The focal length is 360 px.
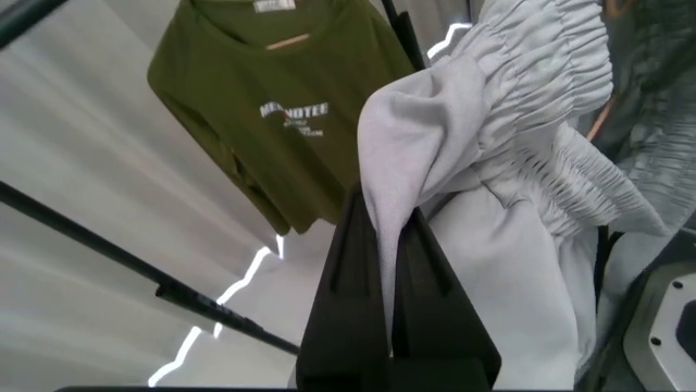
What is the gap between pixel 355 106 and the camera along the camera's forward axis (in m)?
0.64

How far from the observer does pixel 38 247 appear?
3.341 ft

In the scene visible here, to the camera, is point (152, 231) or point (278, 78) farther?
point (152, 231)

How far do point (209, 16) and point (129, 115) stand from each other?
0.70m

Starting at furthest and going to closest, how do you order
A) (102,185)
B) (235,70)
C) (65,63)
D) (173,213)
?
(173,213) > (102,185) > (65,63) > (235,70)

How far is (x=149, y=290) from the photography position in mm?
1274

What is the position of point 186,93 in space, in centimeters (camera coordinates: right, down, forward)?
(-29.5, -19.6, 64.8)

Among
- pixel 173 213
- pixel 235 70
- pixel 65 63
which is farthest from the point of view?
pixel 173 213

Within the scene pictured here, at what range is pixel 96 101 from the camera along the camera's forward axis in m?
1.00

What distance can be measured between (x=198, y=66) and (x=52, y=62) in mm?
606

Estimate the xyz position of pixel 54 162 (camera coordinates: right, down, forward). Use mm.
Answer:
(-828, -103, 988)

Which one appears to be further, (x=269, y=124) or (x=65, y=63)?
(x=65, y=63)

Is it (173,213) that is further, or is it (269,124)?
(173,213)

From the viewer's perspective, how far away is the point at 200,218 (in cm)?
134.9

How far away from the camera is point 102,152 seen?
3.475 feet

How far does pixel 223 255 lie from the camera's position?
148.3 cm

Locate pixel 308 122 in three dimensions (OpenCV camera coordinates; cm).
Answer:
(-7.2, -14.7, 67.8)

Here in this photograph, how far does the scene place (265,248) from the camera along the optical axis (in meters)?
1.59

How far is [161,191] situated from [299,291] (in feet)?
2.08

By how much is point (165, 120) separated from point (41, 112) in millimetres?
313

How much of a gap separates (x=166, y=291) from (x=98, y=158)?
2.330 feet

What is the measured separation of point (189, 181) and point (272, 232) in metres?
0.47

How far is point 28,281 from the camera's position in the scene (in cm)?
102.6
